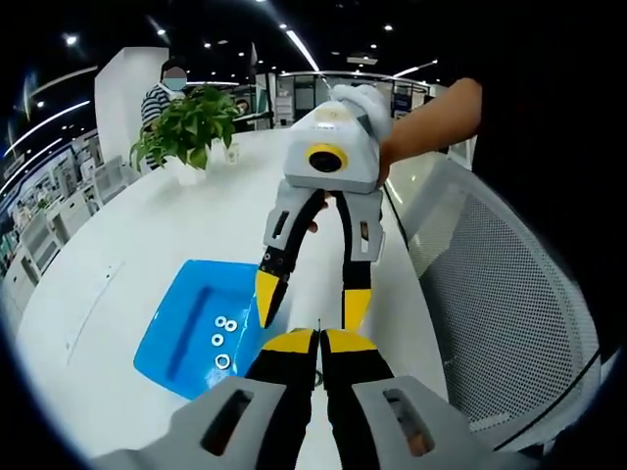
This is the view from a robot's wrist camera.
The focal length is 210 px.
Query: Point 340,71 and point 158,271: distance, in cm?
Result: My estimate is 654.4 centimetres.
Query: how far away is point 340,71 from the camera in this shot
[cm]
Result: Looks like 460.0 centimetres.
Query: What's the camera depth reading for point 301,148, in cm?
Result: 13.0 centimetres from the camera.
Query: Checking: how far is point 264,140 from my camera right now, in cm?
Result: The camera is 117.3 centimetres from point 264,140.
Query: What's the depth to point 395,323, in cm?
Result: Looks like 22.5 centimetres.
